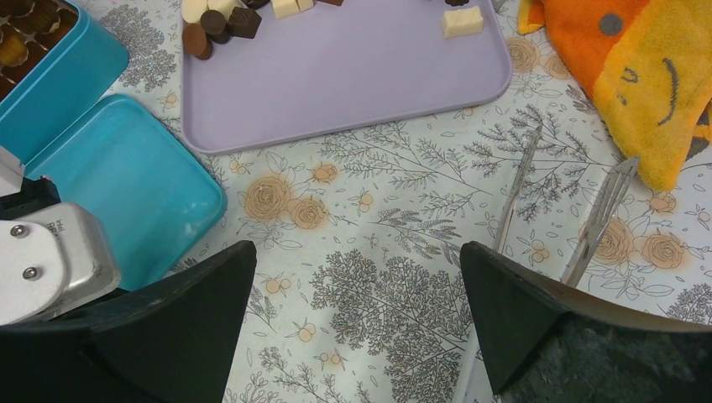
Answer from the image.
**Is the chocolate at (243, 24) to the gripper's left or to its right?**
For the chocolate at (243, 24), it's left.

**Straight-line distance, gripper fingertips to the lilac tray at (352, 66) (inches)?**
About 9.8 inches straight-line.

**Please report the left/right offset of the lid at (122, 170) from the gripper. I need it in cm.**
22.5 centimeters to the left, more or less.

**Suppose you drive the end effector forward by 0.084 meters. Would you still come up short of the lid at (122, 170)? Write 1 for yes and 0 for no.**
1

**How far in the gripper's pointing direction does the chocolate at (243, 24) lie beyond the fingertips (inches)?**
It's 11.2 inches.

